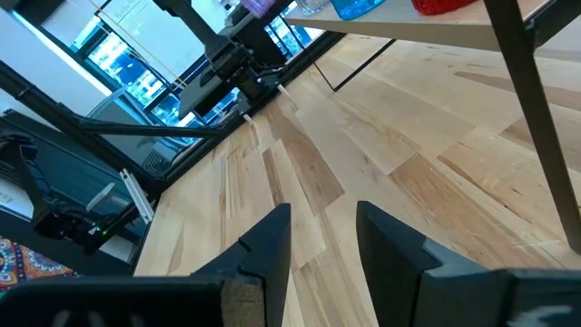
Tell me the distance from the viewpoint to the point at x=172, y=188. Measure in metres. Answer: I'd estimate 0.740m.
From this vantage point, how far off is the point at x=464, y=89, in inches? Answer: The point at x=464, y=89 sits about 12.2in away.
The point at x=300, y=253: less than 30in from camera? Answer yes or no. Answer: yes
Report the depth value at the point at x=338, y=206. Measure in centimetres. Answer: 31.3cm from the camera.
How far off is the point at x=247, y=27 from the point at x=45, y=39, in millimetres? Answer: Straight line: 3266mm.
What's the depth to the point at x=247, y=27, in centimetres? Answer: Maybe 100.9cm.
